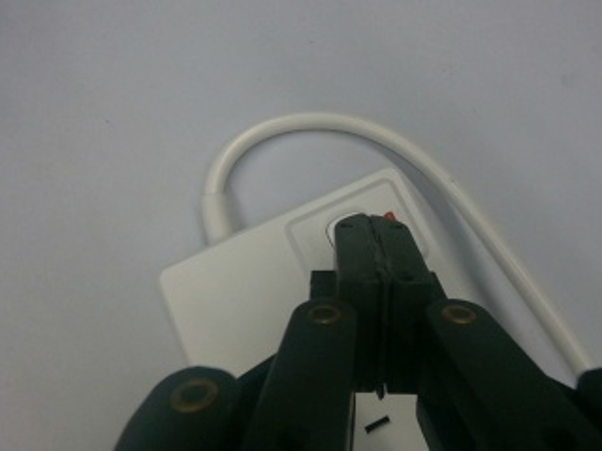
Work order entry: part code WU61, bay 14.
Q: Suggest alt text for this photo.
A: A dark gripper reaches over a white device with a cord on a pale surface.
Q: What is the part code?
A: The part code is WU61.
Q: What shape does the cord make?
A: A curved arch
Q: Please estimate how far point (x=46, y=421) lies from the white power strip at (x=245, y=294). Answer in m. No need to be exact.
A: Around 0.09m, point to point.
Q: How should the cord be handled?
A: Avoid pulling or bending it sharply where it joins the housing.
